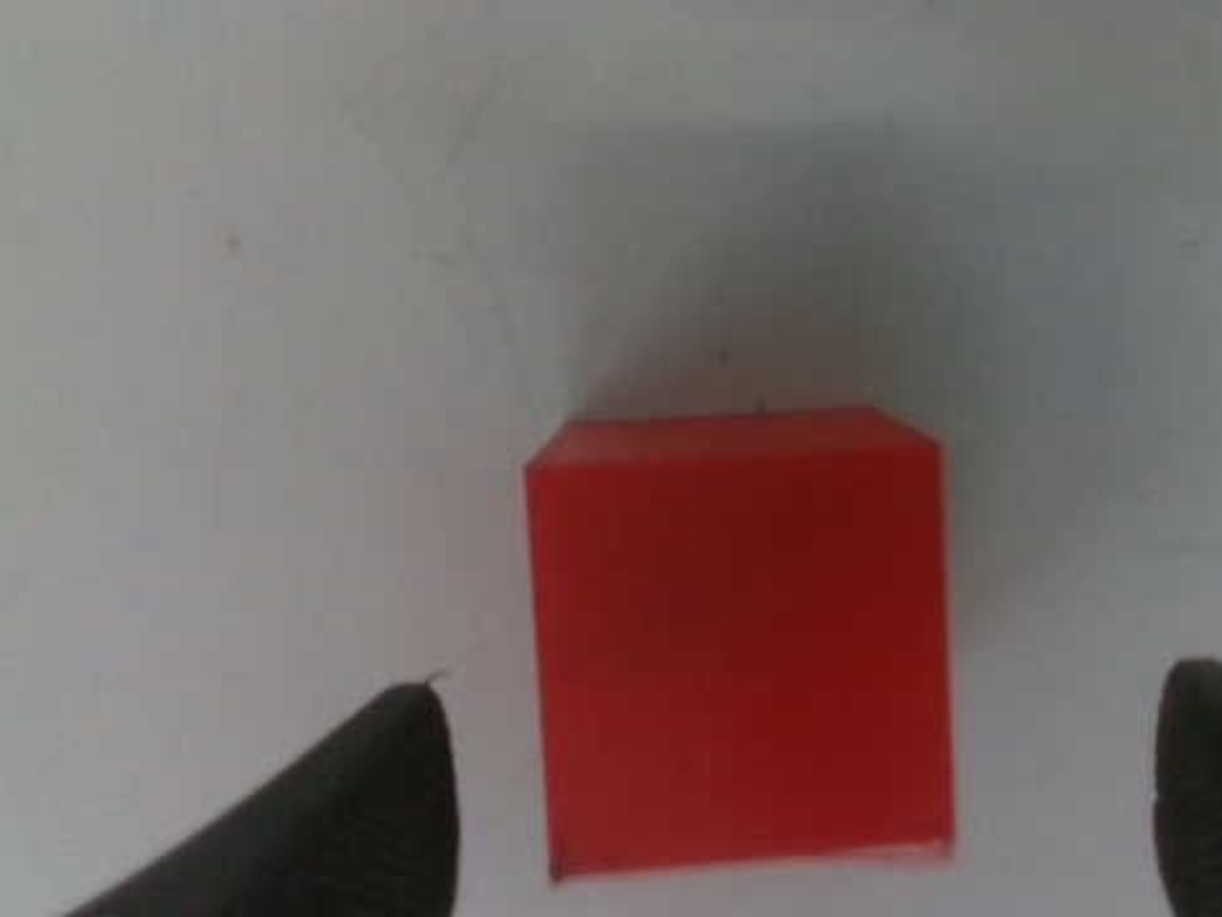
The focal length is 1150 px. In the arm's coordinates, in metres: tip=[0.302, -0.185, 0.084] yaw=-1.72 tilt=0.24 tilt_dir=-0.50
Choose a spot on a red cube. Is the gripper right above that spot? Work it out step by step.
Red cube: pixel (734, 640)
Going straight down, the gripper lands at: (808, 701)
Offset right in the picture: about -0.008 m
Offset up in the picture: about 0.007 m
Picture right, in the arm's axes = (cos(yaw), sin(yaw)) = (cos(-1.72), sin(-1.72)) = (-0.149, -0.989)
Picture up, in the arm's axes = (-sin(yaw), cos(yaw)) = (0.989, -0.149)
Move = offset right * picture right + offset up * picture up = -0.008 * (-0.149, -0.989) + 0.007 * (0.989, -0.149) = (0.008, 0.007) m
Target = tip + move = (0.302, -0.185) + (0.008, 0.007) = (0.310, -0.178) m
Length of the move = sqrt(0.008^2 + 0.007^2) = 0.011 m
Lined up (within 0.02 m)? 0.011 < 0.02, so yes
